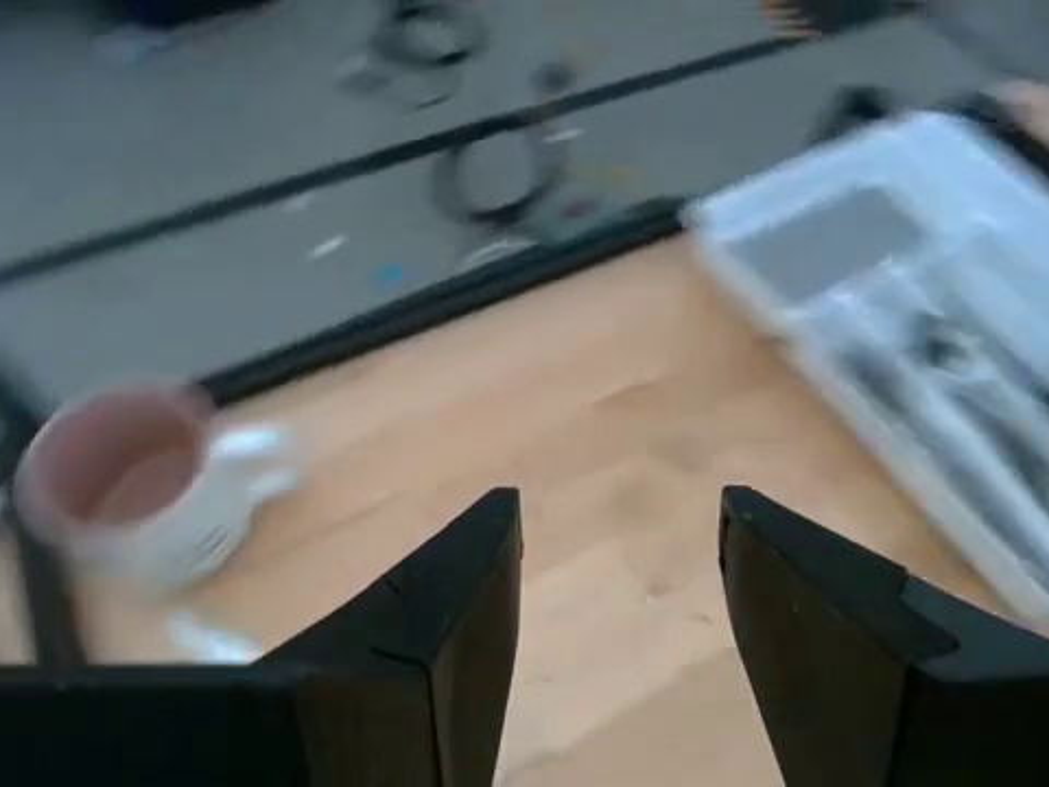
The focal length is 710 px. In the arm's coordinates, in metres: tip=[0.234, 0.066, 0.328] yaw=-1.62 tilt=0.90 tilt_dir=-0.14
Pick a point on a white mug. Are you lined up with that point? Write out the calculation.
White mug: at (149, 473)
Spot straight below the gripper: (500, 747)
Error right in the picture ≈ -0.229 m
Error up in the picture ≈ 0.154 m
Picture right, in the arm's axes = (cos(yaw), sin(yaw)) = (cos(-1.62), sin(-1.62)) = (-0.049, -0.999)
Picture up, in the arm's axes = (-sin(yaw), cos(yaw)) = (0.999, -0.049)
Move = error right × picture right + error up × picture up = -0.229 × (-0.049, -0.999) + 0.154 × (0.999, -0.049) = (0.165, 0.221) m
Target = tip + move = (0.234, 0.066) + (0.165, 0.221) = (0.399, 0.287) m
Distance to move = √(0.165² + 0.221²) = 0.276 m
Lined up (within 0.02 m)? 0.276 ≥ 0.02, so no
